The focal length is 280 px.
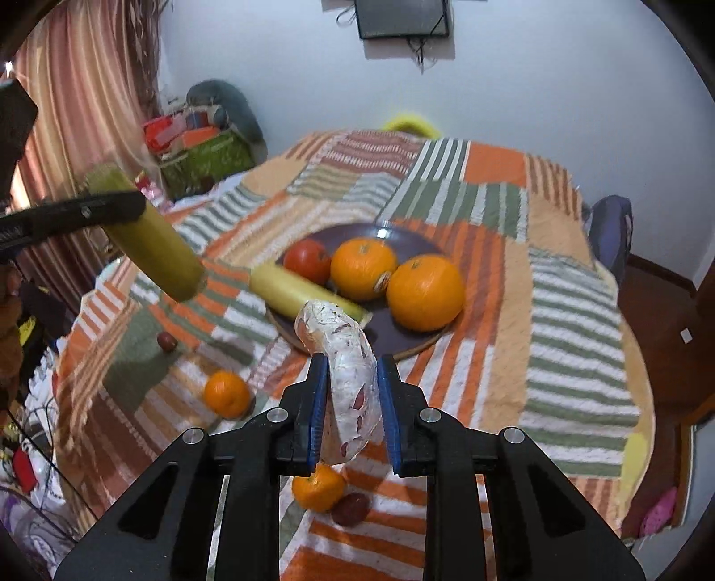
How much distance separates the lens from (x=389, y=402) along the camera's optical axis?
0.085 meters

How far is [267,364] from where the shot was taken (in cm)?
22.8

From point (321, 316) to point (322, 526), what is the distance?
143 millimetres

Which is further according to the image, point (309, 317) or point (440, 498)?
point (309, 317)

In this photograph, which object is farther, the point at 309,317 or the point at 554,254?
the point at 554,254

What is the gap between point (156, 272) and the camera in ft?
0.475

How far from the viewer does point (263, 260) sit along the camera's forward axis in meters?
0.327

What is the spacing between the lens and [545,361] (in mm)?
192

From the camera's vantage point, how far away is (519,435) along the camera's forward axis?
2.41 inches

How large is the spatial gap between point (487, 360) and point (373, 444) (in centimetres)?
11.4

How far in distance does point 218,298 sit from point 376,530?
0.907 ft

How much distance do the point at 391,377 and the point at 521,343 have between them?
0.178 metres

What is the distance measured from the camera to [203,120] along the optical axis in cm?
119.8

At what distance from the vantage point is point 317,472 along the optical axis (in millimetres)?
148

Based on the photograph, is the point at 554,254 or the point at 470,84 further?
the point at 470,84

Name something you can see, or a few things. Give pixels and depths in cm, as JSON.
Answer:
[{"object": "white wrapped packet", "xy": [352, 380], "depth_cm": 10.6}, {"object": "plate", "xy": [405, 341], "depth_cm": 22.4}, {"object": "sugarcane stick", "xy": [148, 237], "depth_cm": 13.0}, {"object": "tomato", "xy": [307, 260], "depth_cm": 25.3}]

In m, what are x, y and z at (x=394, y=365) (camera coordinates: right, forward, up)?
(0.018, 0.106, -0.027)

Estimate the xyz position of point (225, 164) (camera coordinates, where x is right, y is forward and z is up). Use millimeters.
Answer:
(-722, 1372, 769)
